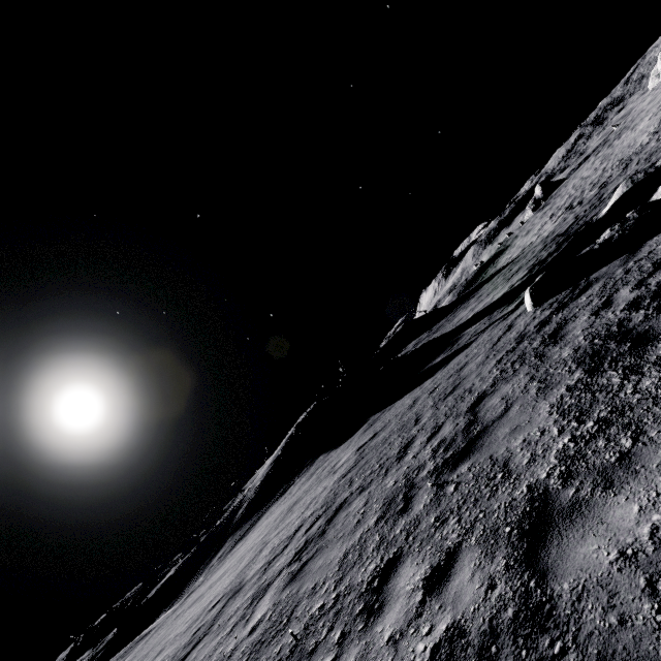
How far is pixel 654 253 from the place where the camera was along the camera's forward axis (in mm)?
6855

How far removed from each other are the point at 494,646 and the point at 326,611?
2.93 metres

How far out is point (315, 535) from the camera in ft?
25.2

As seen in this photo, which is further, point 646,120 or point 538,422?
point 646,120

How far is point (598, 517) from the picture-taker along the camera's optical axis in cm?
268

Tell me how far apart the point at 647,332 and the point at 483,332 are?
9439 millimetres

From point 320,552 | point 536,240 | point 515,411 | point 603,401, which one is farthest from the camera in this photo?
point 536,240

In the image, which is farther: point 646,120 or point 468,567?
point 646,120

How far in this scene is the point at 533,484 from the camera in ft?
11.8

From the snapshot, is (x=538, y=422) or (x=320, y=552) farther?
(x=320, y=552)

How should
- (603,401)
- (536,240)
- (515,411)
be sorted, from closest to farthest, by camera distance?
(603,401) < (515,411) < (536,240)

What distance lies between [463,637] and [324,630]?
92.7 inches

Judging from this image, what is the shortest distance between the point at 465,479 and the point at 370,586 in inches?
74.9

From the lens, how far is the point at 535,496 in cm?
342

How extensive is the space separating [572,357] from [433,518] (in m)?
3.50

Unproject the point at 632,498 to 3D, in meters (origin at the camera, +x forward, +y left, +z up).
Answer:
(2.60, -2.37, -1.32)

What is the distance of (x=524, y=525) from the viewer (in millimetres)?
3207

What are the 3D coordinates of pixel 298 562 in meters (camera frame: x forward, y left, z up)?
(6.94, 0.66, -4.87)

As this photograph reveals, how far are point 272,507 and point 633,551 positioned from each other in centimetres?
1745

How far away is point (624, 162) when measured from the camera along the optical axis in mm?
35094

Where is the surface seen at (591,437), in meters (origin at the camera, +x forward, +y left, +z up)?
(3.53, -2.79, -1.14)

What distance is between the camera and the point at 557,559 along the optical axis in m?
2.64

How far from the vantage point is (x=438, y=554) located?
3811 mm
